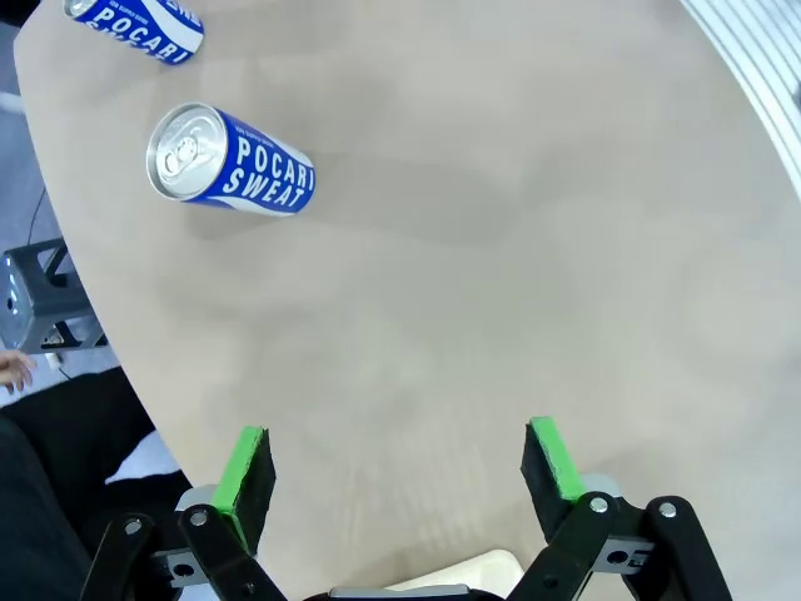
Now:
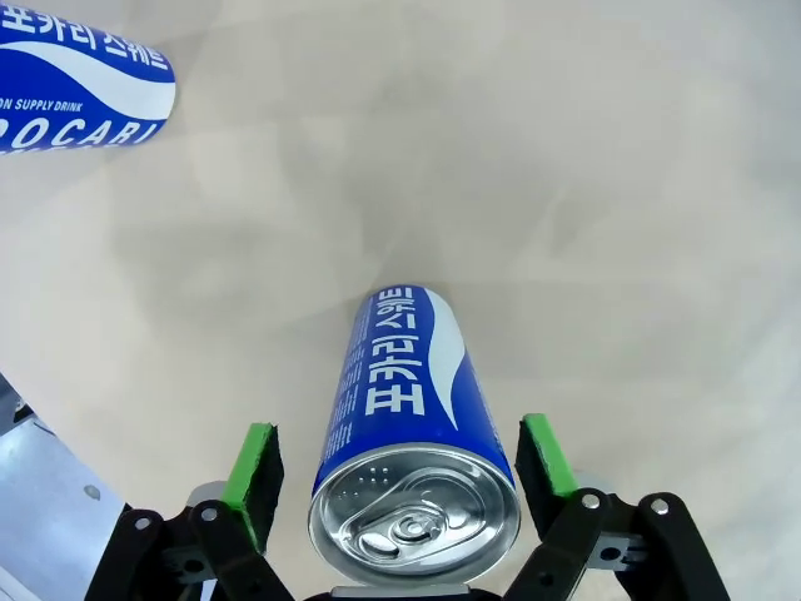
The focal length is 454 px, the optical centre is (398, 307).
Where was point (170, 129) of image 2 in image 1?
[194, 59]
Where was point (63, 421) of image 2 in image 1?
[76, 236]
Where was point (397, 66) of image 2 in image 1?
[311, 32]
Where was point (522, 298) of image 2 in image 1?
[360, 166]
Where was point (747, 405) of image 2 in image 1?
[585, 313]
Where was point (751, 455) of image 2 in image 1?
[605, 383]
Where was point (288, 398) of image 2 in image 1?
[210, 221]
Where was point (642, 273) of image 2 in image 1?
[453, 160]
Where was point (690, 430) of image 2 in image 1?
[515, 318]
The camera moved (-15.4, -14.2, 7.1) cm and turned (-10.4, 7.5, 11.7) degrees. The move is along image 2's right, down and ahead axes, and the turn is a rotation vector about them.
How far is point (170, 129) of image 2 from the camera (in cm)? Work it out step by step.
In image 1: (194, 59)
Lens distortion: too large to triangulate
Estimated depth ≈ 19.1 cm
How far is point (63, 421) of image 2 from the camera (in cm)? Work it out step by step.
In image 1: (76, 236)
Lens distortion: too large to triangulate
Estimated depth ≈ 24.6 cm
